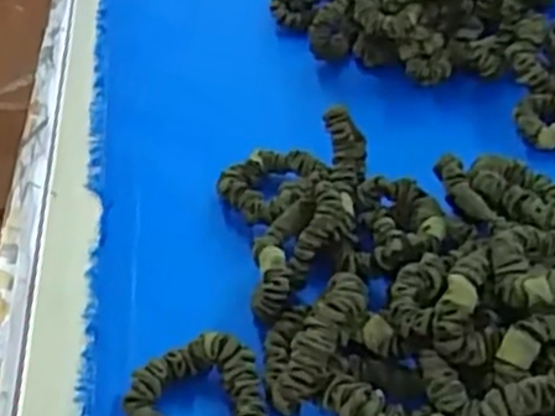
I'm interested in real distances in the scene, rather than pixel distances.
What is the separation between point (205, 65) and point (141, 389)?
298 mm

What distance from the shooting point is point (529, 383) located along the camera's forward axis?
33.4 centimetres

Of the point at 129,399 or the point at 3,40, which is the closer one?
the point at 129,399

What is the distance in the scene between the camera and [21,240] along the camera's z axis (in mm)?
459

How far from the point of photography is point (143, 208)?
0.482 meters

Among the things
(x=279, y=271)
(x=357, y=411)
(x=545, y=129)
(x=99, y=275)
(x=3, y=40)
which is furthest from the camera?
(x=3, y=40)

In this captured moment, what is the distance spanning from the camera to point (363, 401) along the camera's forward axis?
354mm

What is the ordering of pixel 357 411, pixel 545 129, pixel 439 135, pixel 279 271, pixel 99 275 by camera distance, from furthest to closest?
pixel 439 135
pixel 545 129
pixel 99 275
pixel 279 271
pixel 357 411

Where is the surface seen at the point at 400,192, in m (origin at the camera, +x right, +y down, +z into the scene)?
(0.064, -0.008, 0.450)

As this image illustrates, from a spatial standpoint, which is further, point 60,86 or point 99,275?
point 60,86

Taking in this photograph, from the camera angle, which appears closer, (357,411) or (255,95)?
(357,411)

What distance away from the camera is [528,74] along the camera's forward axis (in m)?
0.520

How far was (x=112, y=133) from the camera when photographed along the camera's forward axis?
534 mm

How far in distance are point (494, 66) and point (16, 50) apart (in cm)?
62.7

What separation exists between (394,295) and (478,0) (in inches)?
10.81

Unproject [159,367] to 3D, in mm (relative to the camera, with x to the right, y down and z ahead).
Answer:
(-52, 70, 377)

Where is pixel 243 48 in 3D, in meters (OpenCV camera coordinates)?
(-0.025, -0.114, 0.616)

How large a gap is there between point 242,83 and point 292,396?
285 millimetres

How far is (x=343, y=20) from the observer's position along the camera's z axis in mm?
581

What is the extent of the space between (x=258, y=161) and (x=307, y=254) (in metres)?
0.091

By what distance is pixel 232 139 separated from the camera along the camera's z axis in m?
0.531

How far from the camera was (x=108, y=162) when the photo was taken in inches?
20.04

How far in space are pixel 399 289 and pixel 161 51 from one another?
12.19 inches
